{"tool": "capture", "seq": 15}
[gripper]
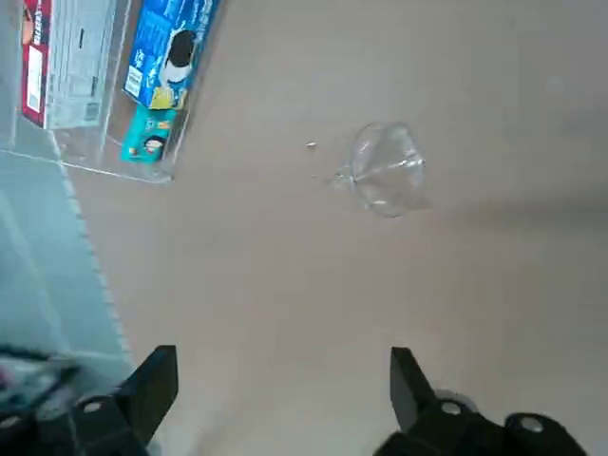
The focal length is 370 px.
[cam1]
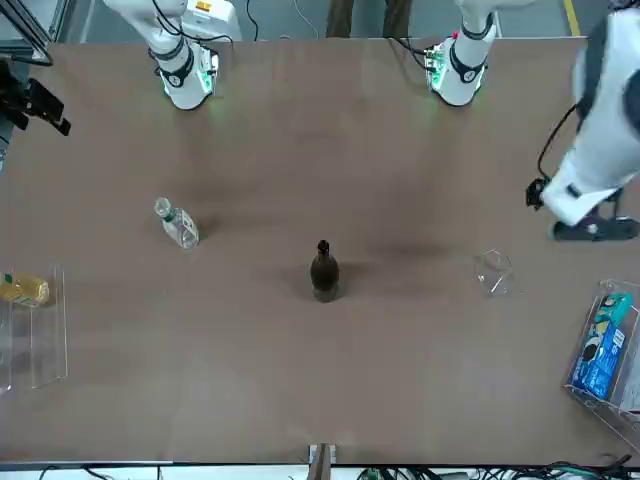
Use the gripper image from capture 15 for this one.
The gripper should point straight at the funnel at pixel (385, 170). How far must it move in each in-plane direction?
right: 105 millimetres, up: 90 millimetres

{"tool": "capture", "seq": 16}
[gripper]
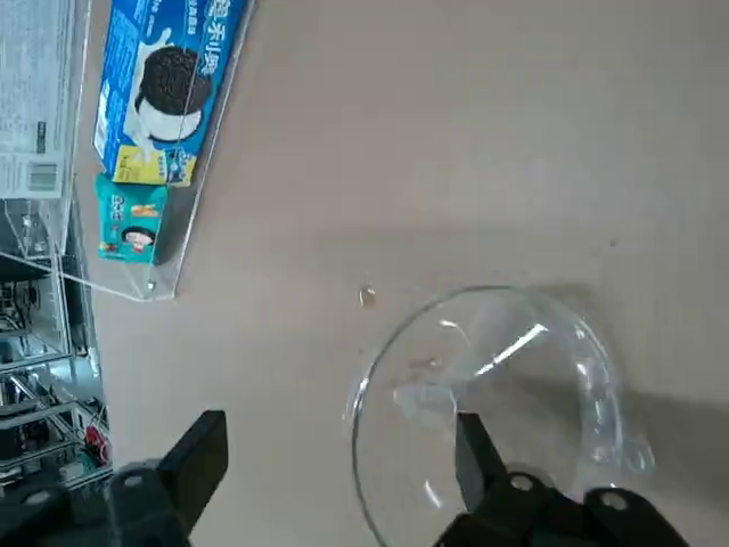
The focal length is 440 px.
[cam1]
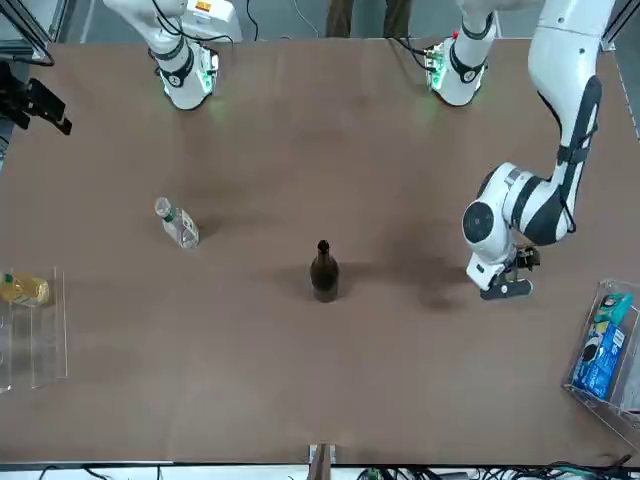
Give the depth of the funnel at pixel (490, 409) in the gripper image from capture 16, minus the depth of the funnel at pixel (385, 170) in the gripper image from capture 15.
-256 millimetres

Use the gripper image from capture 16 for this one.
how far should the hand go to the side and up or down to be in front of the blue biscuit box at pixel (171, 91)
left: 137 millimetres, up: 165 millimetres

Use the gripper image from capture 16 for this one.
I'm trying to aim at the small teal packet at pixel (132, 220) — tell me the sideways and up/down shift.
left: 195 millimetres, up: 73 millimetres

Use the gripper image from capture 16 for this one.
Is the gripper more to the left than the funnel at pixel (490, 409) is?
yes

